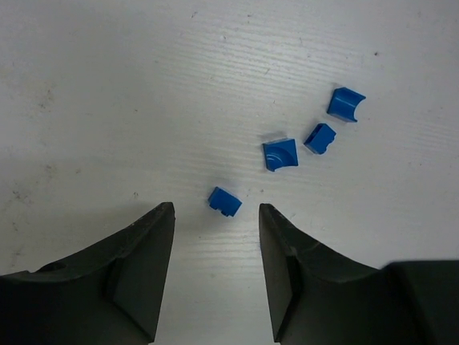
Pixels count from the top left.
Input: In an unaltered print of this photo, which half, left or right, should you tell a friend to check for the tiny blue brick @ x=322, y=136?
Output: Right
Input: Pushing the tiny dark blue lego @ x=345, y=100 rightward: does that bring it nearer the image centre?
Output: No
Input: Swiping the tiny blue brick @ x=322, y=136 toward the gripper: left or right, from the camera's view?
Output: Left
